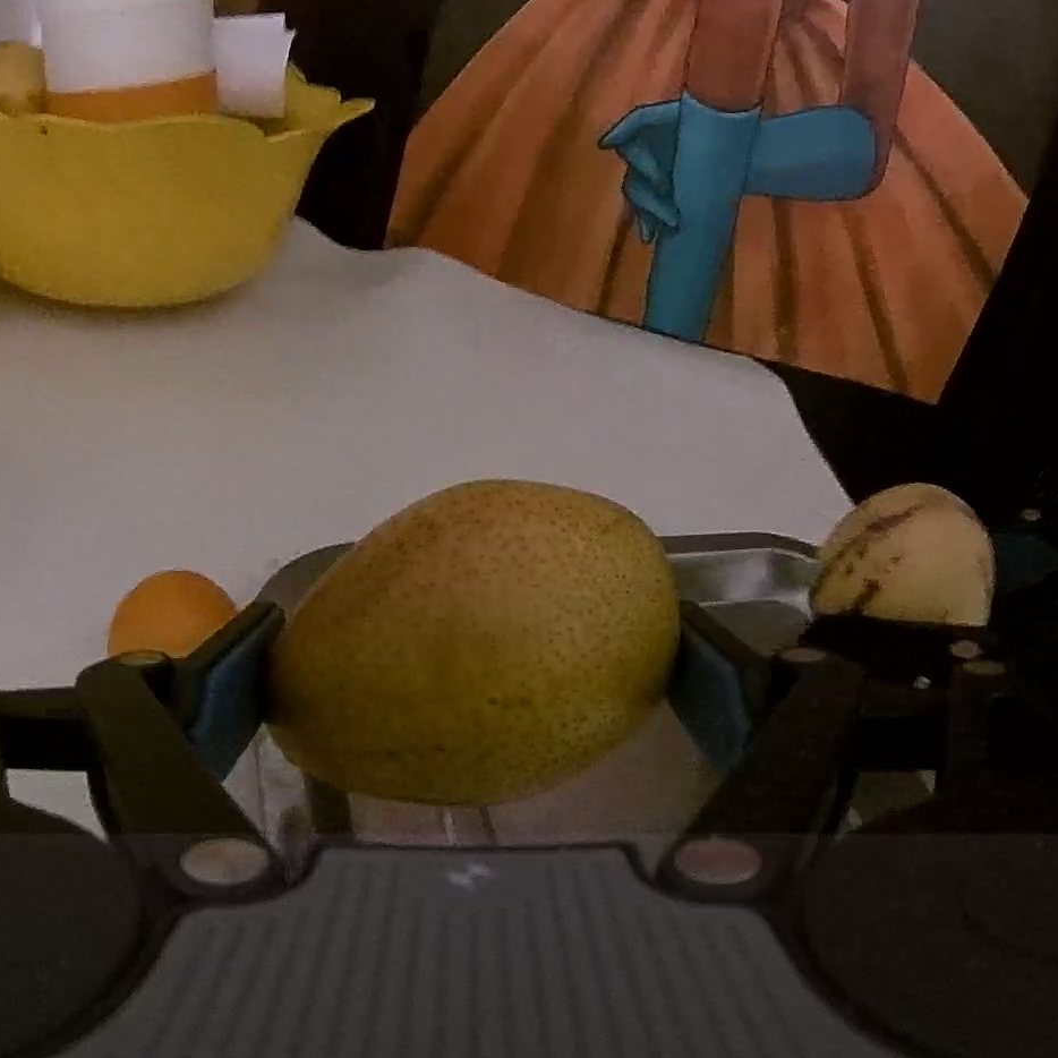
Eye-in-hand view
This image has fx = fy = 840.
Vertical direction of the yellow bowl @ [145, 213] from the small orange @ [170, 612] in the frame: up
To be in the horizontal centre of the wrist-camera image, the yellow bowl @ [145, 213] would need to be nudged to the right.
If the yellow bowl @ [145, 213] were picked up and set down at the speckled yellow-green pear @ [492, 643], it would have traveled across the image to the right.
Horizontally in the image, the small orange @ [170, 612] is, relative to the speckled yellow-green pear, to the left.
